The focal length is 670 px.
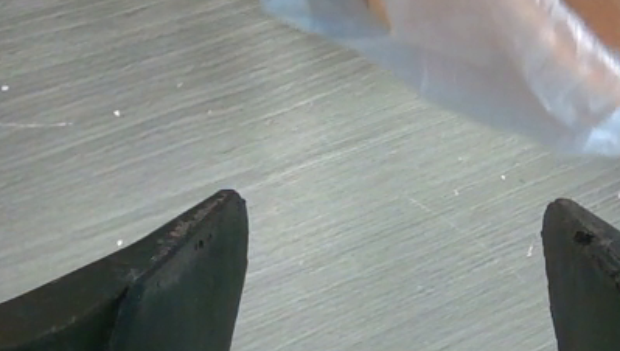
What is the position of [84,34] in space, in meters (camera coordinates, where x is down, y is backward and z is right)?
(-0.076, -0.372, -0.118)

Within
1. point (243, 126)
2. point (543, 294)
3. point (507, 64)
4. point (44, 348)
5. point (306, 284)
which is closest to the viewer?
point (44, 348)

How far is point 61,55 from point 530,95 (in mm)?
280

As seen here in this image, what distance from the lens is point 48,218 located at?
1.274 feet

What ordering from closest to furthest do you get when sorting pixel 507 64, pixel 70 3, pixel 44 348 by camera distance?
pixel 44 348, pixel 507 64, pixel 70 3

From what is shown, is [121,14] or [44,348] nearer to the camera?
[44,348]

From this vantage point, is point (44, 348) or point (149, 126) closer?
point (44, 348)

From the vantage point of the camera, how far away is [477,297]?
1.476 ft

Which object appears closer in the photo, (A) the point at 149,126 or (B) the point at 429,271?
(A) the point at 149,126

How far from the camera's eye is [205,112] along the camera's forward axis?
0.39 m

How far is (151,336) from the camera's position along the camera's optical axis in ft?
0.32

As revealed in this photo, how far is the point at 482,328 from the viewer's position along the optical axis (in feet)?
1.49

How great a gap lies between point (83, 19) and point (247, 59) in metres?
0.09

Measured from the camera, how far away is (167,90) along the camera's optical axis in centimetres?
38.6

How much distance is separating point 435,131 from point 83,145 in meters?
0.20

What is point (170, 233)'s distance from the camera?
4.74 inches

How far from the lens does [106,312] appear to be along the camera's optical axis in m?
0.09

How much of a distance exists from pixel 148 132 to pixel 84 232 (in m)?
0.07

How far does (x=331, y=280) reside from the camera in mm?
427

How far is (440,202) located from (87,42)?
0.23 m

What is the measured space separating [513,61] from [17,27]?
0.950 ft

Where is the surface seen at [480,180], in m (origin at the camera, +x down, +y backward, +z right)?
(0.004, -0.433, 0.113)

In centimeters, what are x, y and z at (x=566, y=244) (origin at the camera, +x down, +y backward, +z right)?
(1.3, -12.1, 4.8)
